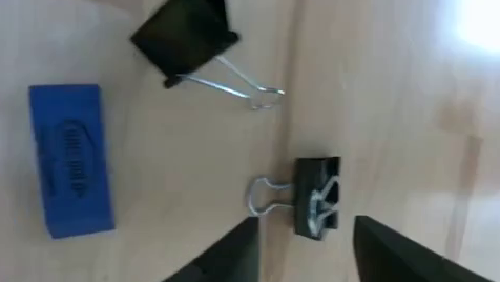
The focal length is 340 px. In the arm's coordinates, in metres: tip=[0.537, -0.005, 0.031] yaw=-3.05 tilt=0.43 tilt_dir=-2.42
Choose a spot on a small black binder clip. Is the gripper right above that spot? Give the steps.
Small black binder clip: pixel (313, 197)
Where the gripper would land: (271, 209)
Gap right in the image ≈ 0.016 m
Gap up in the image ≈ 0.006 m
Image right, in the arm's axes = (cos(yaw), sin(yaw)) = (cos(-3.05), sin(-3.05)) = (-0.996, -0.091)
Image up, in the arm's axes = (-sin(yaw), cos(yaw)) = (0.091, -0.996)
Move = gap right * image right + gap up * image up = 0.016 * (-0.996, -0.091) + 0.006 * (0.091, -0.996) = (-0.015, -0.007) m
New position = tip + move = (0.537, -0.005) + (-0.015, -0.007) = (0.522, -0.012) m
Distance to move = sqrt((-0.015)^2 + (-0.007)^2) = 0.017 m
Lined up (within 0.02 m)? 0.017 < 0.02, so yes
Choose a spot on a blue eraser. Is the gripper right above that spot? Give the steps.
Blue eraser: pixel (71, 156)
Where the gripper would land: (271, 209)
Gap right in the image ≈ -0.072 m
Gap up in the image ≈ 0.025 m
Image right, in the arm's axes = (cos(yaw), sin(yaw)) = (cos(-3.05), sin(-3.05)) = (-0.996, -0.091)
Image up, in the arm's axes = (-sin(yaw), cos(yaw)) = (0.091, -0.996)
Move = gap right * image right + gap up * image up = -0.072 * (-0.996, -0.091) + 0.025 * (0.091, -0.996) = (0.074, -0.018) m
New position = tip + move = (0.537, -0.005) + (0.074, -0.018) = (0.611, -0.023) m
Distance to move = sqrt(0.074^2 + (-0.018)^2) = 0.076 m
Lined up (within 0.02 m)? 0.076 >= 0.02, so no
